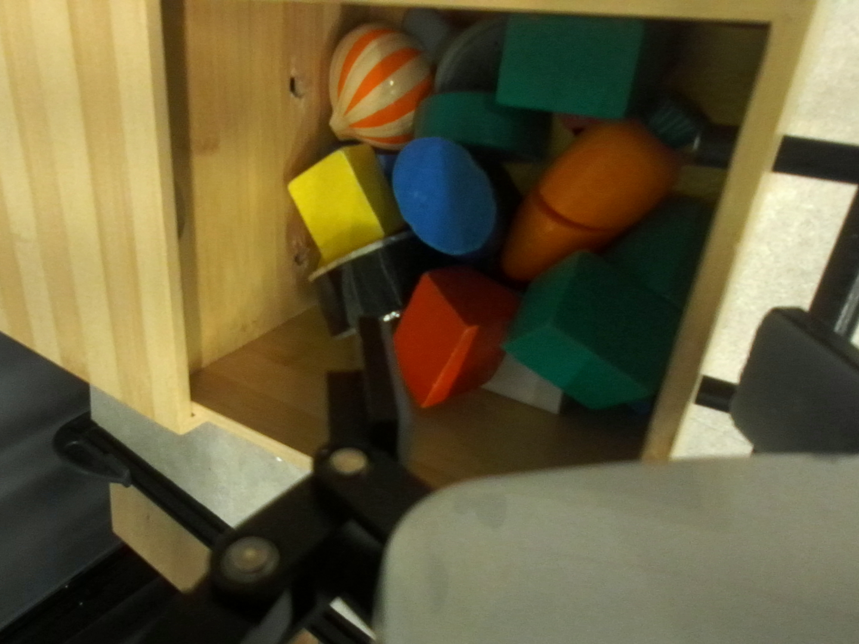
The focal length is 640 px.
<question>With the gripper opened to 0.022 m, will the red block @ (449, 339) fit between the fingers? Yes or no?</question>
<answer>No.</answer>
<question>Which of the green block @ (591, 328) and the open drawer is at the front, depth-wise?</question>
<answer>The open drawer.</answer>
<question>What's the camera depth reading for the yellow block @ (345, 203)? Roughly is fine.</question>
<answer>0.26 m.</answer>
